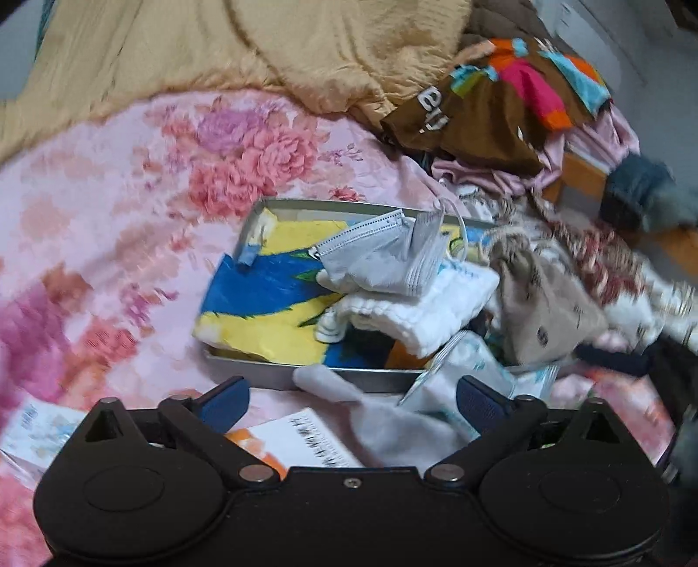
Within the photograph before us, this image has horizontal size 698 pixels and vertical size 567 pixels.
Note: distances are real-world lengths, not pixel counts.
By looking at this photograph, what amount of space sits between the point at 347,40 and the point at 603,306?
2.742 ft

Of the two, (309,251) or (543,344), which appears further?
(309,251)

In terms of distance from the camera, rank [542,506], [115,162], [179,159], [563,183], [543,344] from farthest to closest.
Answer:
[563,183]
[179,159]
[115,162]
[543,344]
[542,506]

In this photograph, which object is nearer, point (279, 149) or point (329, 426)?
point (329, 426)

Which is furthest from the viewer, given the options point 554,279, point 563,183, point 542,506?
point 563,183

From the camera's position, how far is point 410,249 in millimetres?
243

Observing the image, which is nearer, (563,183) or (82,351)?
(82,351)

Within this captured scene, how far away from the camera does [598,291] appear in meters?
0.322

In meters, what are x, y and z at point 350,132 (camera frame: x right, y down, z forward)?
(-0.006, -0.336, 0.589)

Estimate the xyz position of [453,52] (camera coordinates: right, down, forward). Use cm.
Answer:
(22.9, -57.0, 56.2)

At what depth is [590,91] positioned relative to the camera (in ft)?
1.335

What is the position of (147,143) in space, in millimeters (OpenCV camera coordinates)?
(-335, -256, 408)

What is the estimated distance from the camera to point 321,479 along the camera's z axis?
6.0cm

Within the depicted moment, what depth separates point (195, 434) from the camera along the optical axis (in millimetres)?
72

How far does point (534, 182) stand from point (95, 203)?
66.8 cm

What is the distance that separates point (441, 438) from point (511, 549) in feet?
0.488

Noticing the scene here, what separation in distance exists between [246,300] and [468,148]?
459mm

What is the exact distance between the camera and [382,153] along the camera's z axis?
0.585 metres

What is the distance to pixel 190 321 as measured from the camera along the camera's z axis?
0.252 metres

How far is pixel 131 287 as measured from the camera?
9.85 inches

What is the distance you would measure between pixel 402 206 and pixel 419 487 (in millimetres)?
480

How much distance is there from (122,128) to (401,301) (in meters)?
0.560

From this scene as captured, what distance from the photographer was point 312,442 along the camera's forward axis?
0.164 meters
